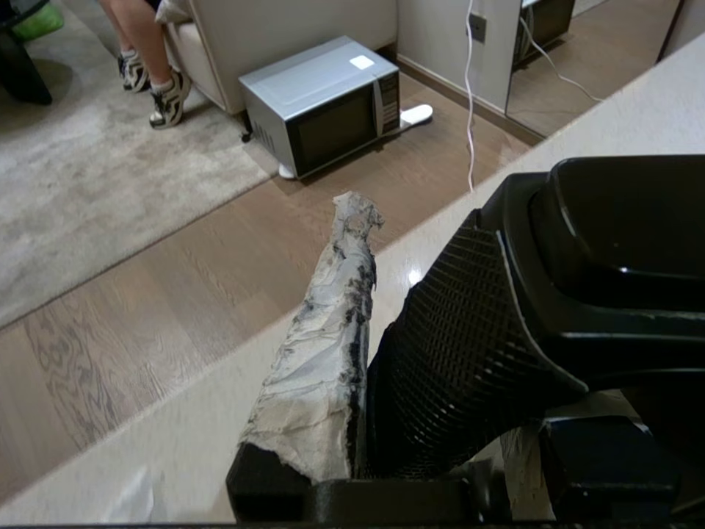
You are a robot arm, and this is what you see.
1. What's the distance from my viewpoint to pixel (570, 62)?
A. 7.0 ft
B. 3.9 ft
A.
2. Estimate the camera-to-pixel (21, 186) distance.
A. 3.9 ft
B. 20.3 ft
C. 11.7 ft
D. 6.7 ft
D.
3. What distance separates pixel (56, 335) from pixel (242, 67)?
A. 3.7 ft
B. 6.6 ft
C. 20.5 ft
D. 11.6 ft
A.
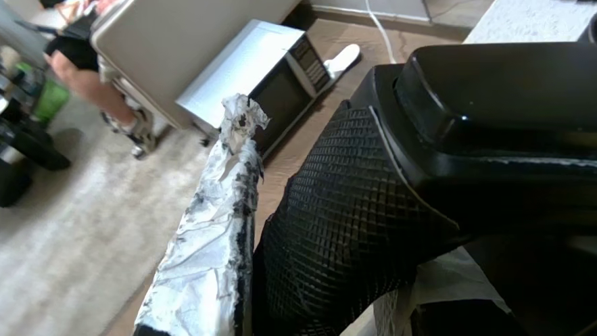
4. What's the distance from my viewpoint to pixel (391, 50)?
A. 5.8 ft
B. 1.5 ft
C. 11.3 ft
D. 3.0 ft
A.
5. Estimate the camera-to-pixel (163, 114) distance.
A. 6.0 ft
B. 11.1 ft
A.
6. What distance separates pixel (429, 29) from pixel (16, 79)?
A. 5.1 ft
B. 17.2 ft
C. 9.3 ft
C.
